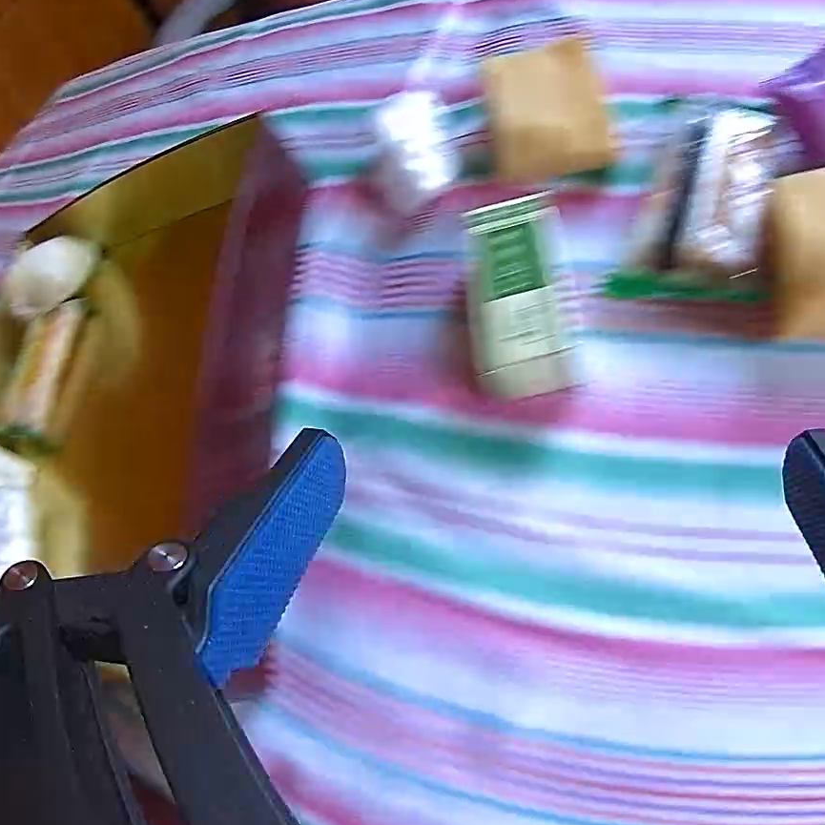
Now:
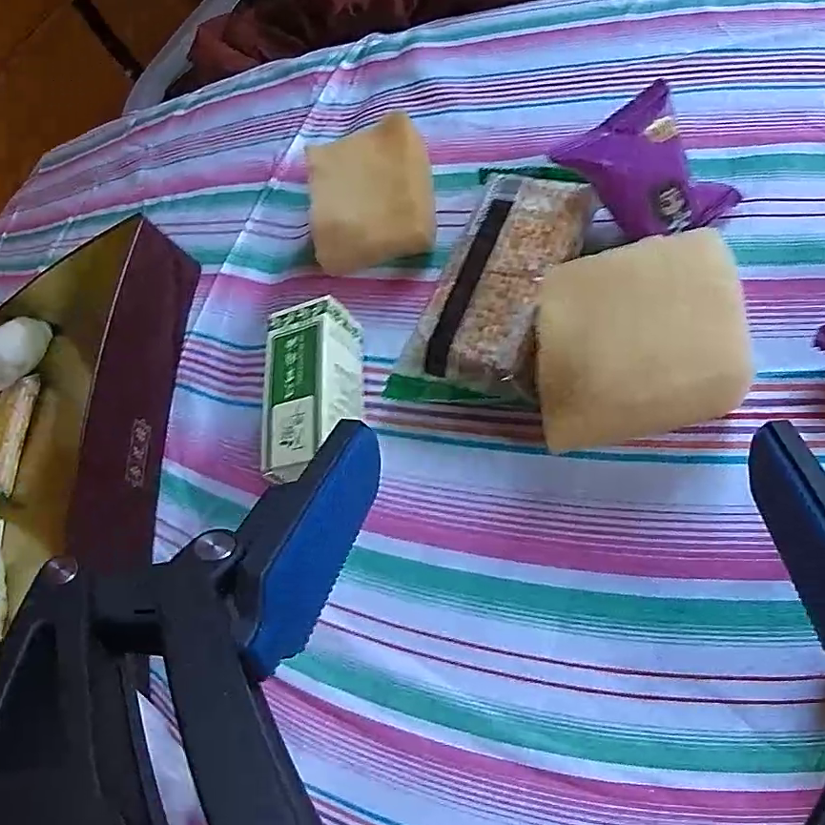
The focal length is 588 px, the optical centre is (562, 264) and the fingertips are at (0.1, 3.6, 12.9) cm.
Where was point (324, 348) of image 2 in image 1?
[552, 243]
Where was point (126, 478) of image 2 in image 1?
[253, 395]
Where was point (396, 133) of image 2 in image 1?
[576, 55]
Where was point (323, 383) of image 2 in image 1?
[553, 277]
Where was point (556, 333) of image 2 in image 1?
[802, 230]
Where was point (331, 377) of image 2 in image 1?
[559, 272]
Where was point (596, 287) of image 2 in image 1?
out of view
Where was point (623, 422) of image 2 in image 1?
out of view
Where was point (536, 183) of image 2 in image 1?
[734, 111]
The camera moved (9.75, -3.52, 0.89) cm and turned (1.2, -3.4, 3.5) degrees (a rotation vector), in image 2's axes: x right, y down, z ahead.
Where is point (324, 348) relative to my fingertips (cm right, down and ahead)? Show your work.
In image 1: (552, 243)
Lens distortion: significant, but it mostly cancels in the depth
Corrected for the turn = (552, 243) rotated by (-1.2, 3.4, -3.5) degrees = (586, 255)
Shift in x = 586 - 324 = 262 px
Pixels from centre = 586 - 562 = 24 px
Depth = (focal length * move right - pixels from centre * move ahead) / shift = (588 * 9.75 - 24 * 0.89) / 262 = (5733 - 21.36) / 262 = 5711.64 / 262 = 21.8 cm
Right of the camera ≈ -9.4 cm
Down from the camera ≈ 3.3 cm
Offset = (right, down, depth) - fingertips = (-9.4, 3.3, 21.8) - (0.1, 3.6, 12.9) = (-9.5, -0.3, 8.9) cm
Would the fingertips close on that exact spot? no
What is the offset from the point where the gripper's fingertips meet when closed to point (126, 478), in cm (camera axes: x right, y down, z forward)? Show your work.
In image 1: (253, 395)
Lens distortion: too large to triangulate
Depth ≈ 20.8 cm
Right of the camera ≈ -20.7 cm
Down from the camera ≈ 10.2 cm
Offset = (right, down, depth) - fingertips = (-20.7, 10.2, 20.8) - (0.1, 3.6, 12.9) = (-20.8, 6.6, 7.9) cm
Would the fingertips close on that exact spot? no
